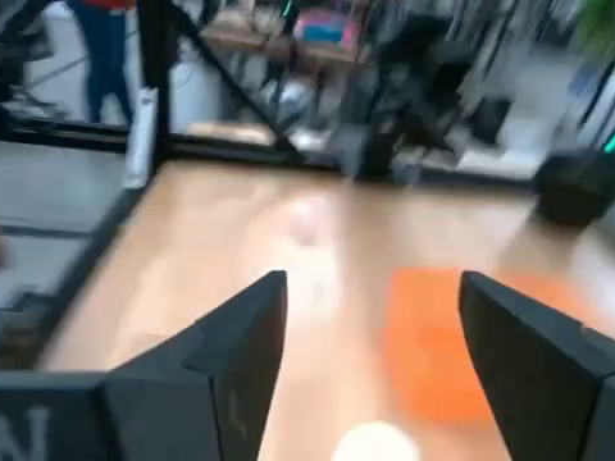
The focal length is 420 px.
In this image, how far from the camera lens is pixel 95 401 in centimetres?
3.6

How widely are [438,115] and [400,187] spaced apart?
0.263 metres

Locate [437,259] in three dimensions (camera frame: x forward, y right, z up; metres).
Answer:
(0.571, 0.184, -0.041)

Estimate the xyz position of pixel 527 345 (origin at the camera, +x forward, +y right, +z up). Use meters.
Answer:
(0.072, 0.040, -0.021)

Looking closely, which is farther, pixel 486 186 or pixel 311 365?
pixel 486 186

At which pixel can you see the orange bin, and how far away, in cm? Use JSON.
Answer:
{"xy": [446, 339], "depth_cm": 42.7}

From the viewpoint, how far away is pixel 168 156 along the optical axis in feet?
2.264

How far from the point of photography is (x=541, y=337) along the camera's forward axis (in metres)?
0.070

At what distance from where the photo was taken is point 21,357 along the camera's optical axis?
33.6cm

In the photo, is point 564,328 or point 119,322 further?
point 119,322

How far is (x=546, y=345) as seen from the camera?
0.068 meters

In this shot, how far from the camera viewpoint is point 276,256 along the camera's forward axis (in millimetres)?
517

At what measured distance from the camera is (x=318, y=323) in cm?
42.4

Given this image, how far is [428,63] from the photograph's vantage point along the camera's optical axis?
517mm

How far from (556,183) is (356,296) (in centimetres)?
39.8

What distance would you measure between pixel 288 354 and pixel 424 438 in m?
0.135

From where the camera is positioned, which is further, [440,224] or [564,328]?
[440,224]

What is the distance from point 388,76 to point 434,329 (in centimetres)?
34.1
